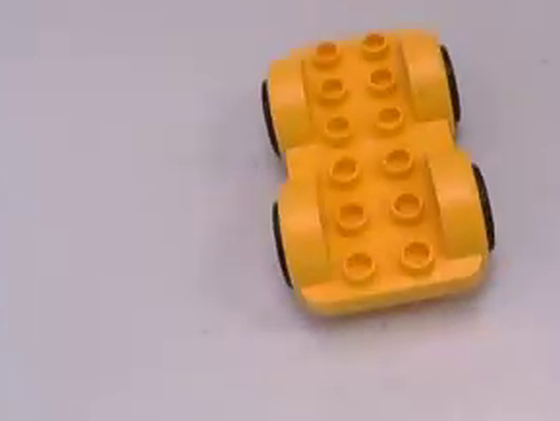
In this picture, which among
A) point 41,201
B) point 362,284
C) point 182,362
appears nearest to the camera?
point 362,284

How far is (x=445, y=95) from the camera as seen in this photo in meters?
0.231

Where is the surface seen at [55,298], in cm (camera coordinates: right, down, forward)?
(-7.2, 2.8, 25.5)

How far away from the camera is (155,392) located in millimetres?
231

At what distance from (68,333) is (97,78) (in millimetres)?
105

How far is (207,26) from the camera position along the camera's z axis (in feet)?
0.996

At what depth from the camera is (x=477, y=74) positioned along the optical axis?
26.3 cm

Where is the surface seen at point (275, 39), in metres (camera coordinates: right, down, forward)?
(-0.001, -0.066, 0.292)

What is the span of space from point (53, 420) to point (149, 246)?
0.199 feet

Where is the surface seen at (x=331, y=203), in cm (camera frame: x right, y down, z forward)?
(1.6, -0.2, 22.5)

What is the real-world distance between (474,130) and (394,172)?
46 mm

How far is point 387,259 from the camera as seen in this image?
213 millimetres

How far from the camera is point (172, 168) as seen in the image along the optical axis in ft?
0.890

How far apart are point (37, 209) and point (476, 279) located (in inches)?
6.12

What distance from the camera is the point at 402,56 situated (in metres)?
0.244

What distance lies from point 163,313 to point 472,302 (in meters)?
0.096

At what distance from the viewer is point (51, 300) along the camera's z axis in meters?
0.255

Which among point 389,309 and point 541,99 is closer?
point 389,309

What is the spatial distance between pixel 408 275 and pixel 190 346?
7.2 cm

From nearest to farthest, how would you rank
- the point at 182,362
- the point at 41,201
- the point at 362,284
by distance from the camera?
the point at 362,284 < the point at 182,362 < the point at 41,201

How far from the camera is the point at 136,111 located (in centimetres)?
28.8

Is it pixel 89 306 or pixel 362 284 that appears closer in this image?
pixel 362 284
